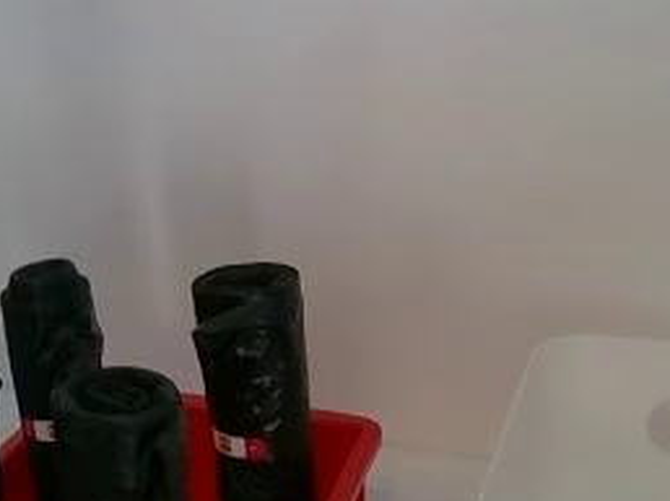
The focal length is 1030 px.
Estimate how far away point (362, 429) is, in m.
0.51
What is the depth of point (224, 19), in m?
0.56
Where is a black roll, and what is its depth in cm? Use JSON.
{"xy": [248, 305], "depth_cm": 42.7}
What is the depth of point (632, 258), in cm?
54.4
